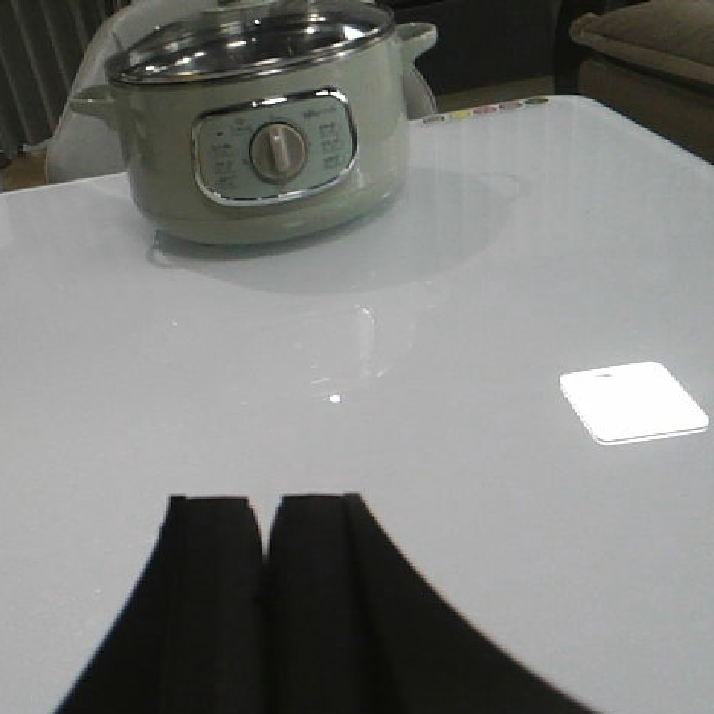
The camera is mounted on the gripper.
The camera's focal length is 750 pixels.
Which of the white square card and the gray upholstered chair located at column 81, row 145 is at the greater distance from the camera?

The gray upholstered chair, by depth.

